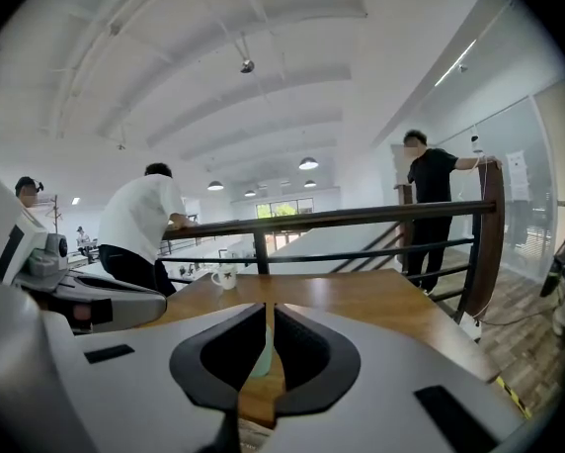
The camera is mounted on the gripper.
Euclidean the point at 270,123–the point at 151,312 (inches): 164.0
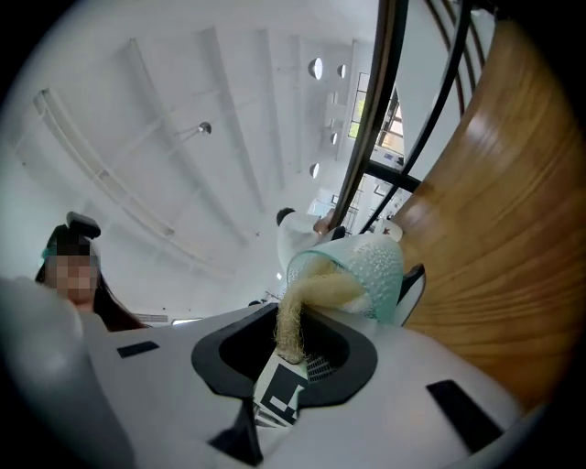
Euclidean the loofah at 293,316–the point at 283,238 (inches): 39.2
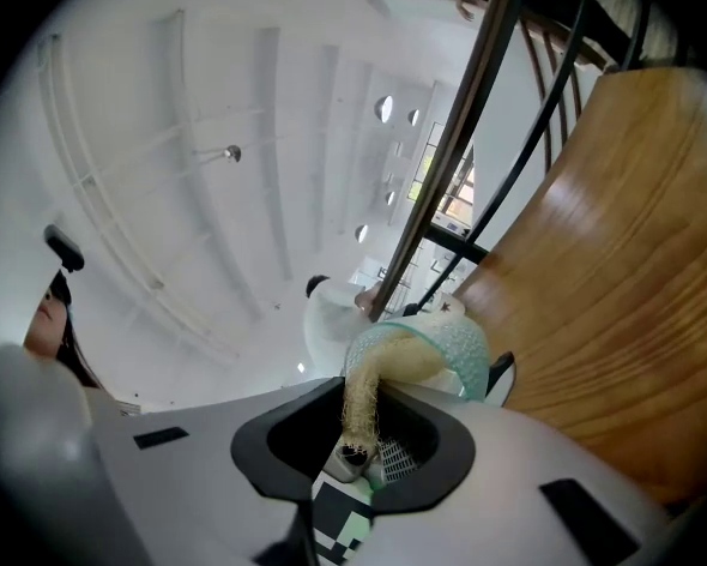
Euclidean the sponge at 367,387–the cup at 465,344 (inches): 2.5
